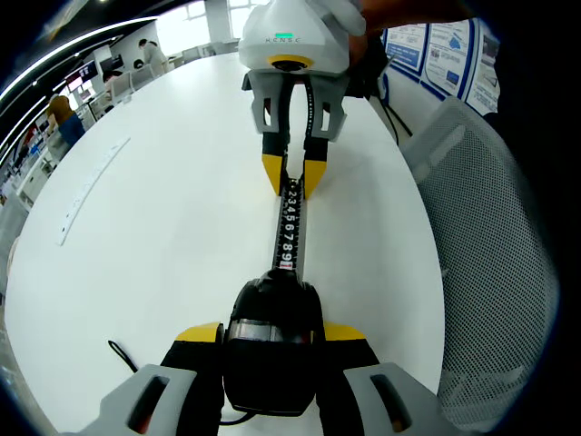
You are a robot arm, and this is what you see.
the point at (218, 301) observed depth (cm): 15.5
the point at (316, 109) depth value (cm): 14.3
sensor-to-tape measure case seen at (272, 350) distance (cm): 7.0
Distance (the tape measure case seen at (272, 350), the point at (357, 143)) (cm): 30.4
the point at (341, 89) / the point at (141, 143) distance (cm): 39.8
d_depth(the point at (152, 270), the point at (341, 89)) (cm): 4.3
